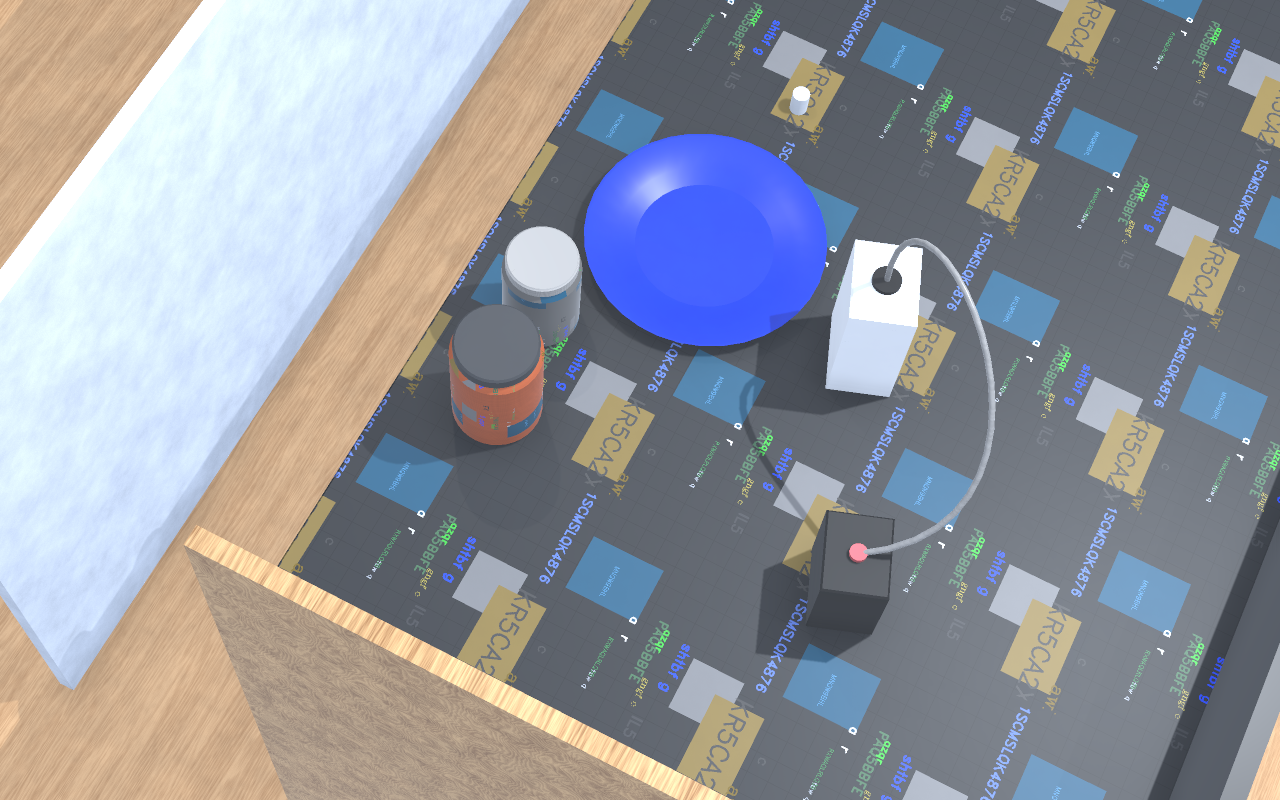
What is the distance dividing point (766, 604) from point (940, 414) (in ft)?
0.899

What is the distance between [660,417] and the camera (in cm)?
199.9

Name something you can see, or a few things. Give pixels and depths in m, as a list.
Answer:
- cylinder (799, 100): 2.136 m
- plate (705, 240): 2.084 m

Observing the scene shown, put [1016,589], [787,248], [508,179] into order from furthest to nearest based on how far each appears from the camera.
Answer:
[508,179] > [787,248] > [1016,589]

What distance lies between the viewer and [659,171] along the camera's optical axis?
210.7cm

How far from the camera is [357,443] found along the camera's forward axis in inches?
77.48

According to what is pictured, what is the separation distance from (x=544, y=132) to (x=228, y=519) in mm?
732

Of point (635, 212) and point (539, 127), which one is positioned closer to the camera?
point (635, 212)

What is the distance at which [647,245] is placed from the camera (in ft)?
6.814

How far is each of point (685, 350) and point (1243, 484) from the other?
57.4 cm

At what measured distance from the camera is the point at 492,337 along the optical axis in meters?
1.868

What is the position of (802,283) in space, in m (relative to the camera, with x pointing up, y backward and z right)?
(0.119, -2.055, 0.166)

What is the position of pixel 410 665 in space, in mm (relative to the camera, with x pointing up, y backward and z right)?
(-217, -1642, -188)

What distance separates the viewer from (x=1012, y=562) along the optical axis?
6.415ft

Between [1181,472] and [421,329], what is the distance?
3.753 ft

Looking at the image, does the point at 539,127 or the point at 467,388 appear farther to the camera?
the point at 539,127

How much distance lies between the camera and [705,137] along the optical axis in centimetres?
211.9

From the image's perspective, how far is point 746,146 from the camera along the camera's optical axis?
2117mm
